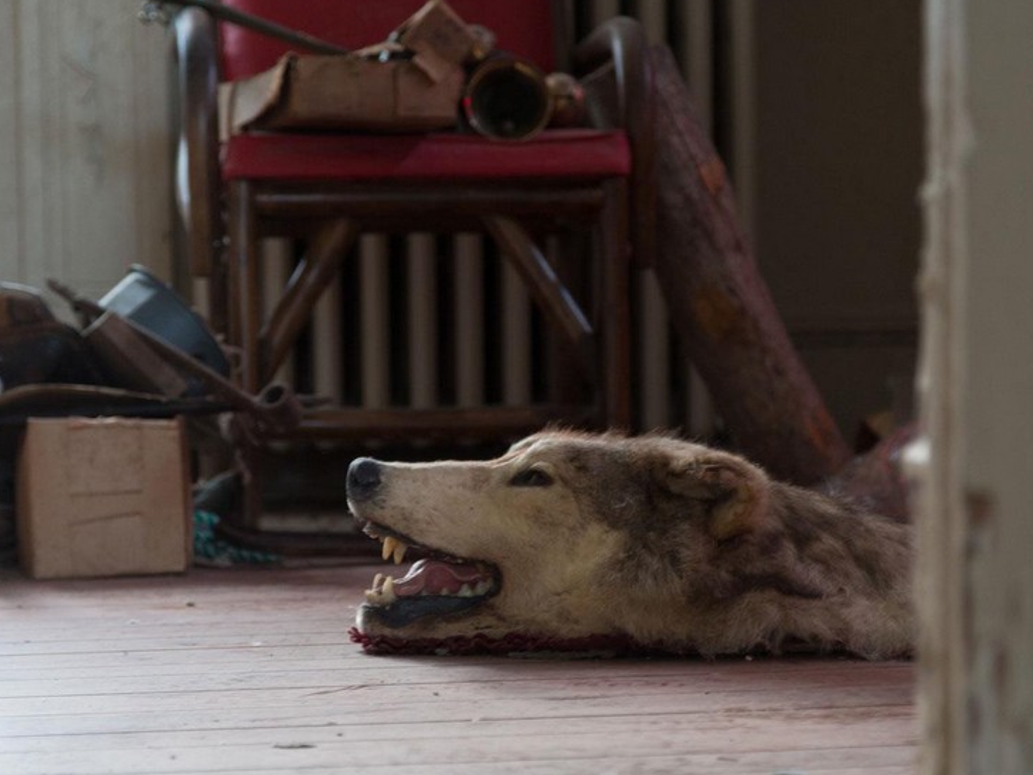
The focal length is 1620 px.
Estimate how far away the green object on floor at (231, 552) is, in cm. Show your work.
Opposite edges: (192, 558), (280, 558)
Actual size ≈ 20.0 cm
Size in pixels = 280 - 192 = 88 px
Depth = focal length × actual size / size in pixels = 1620 × 20.0 / 88 = 368.2 cm
